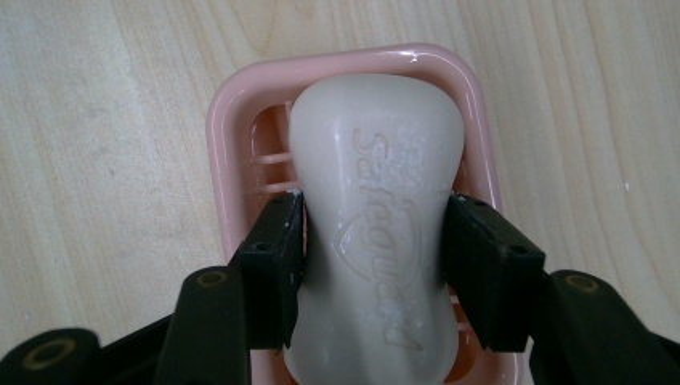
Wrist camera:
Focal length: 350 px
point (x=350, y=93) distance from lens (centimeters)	7.5
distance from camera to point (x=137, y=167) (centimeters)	12.7
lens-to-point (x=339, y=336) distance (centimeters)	7.3
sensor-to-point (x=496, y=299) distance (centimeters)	6.8
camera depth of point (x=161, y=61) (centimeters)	12.7
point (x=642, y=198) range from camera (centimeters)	14.4
